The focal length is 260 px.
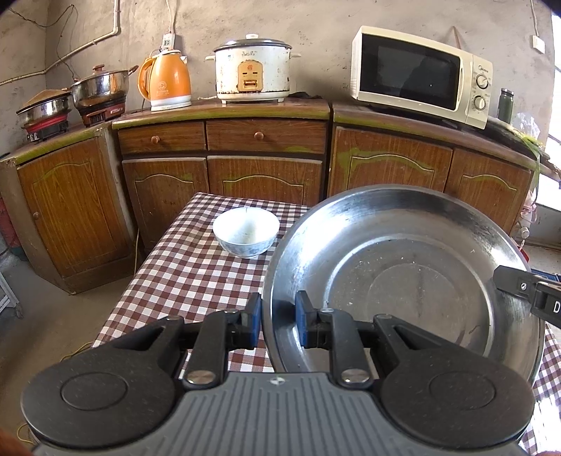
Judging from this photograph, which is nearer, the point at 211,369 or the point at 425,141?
the point at 211,369

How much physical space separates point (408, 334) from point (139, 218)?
1107 mm

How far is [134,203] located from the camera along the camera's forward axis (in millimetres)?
942

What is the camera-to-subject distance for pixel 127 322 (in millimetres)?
367

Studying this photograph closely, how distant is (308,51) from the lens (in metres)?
0.94

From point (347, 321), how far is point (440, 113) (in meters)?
0.84

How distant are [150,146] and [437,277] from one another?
91.5 cm

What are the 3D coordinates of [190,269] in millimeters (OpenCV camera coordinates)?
(-174, 59, 491)

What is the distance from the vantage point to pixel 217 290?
45.2cm

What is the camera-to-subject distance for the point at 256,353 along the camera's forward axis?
35.5 cm

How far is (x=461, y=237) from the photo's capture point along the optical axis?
0.610 feet

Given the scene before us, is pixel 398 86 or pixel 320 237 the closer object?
pixel 320 237

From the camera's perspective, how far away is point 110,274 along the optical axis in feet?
3.31

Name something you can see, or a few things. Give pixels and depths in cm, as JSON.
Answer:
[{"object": "checked table", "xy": [196, 277], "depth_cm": 47.3}, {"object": "white bowl", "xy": [246, 236], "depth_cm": 55.8}, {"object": "large steel basin", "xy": [403, 281], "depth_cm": 18.1}]

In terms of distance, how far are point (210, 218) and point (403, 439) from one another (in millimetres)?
640

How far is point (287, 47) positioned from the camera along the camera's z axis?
0.72m

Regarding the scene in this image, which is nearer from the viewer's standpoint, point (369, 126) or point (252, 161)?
point (369, 126)

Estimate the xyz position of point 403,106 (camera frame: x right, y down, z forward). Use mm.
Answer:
(379, -405, 660)
